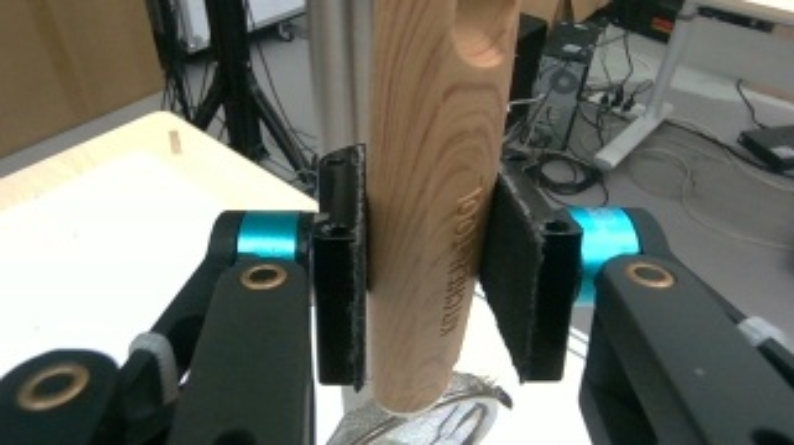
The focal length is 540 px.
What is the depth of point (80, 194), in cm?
63.3
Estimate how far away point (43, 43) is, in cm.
174.2
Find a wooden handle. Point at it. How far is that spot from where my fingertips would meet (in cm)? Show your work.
Where the fingertips would meet: pixel (408, 201), depth ≈ 11.2 cm
Wooden handle: pixel (434, 223), depth ≈ 9.1 cm
Ahead = object depth - fingertip depth = 9.1 - 11.2 = -2.1 cm
Right of the fingertips ≈ 0.3 cm
Down from the fingertips ≈ 0.3 cm
Straight-line distance = sqrt(ahead^2 + right^2 + down^2) = sqrt((-2.1)^2 + 0.3^2 + 0.3^2) = 2.1 cm
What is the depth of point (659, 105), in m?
1.857
